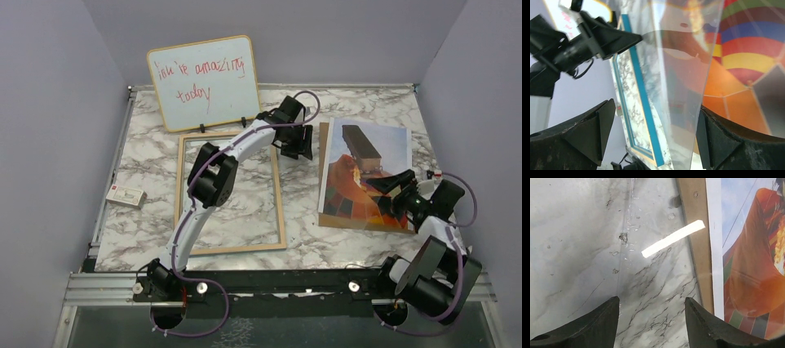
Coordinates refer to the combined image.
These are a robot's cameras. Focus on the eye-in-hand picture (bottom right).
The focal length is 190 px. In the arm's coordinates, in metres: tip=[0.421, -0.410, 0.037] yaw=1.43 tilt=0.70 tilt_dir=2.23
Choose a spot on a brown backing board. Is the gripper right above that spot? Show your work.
Brown backing board: at (693, 240)
Spot straight below the gripper: (642, 293)
Error right in the image ≈ 0.049 m
Error up in the image ≈ 0.039 m
Image right, in the arm's axes = (cos(yaw), sin(yaw)) = (cos(1.43), sin(1.43)) = (0.140, 0.990)
Image up, in the arm's axes = (-sin(yaw), cos(yaw)) = (-0.990, 0.140)
Move = error right × image right + error up × image up = 0.049 × (0.140, 0.990) + 0.039 × (-0.990, 0.140) = (-0.032, 0.054) m
Target = tip + move = (0.421, -0.410) + (-0.032, 0.054) = (0.389, -0.356) m
Distance to move = √((-0.032)² + 0.054²) = 0.063 m
Lined up (within 0.02 m)? 0.063 ≥ 0.02, so no
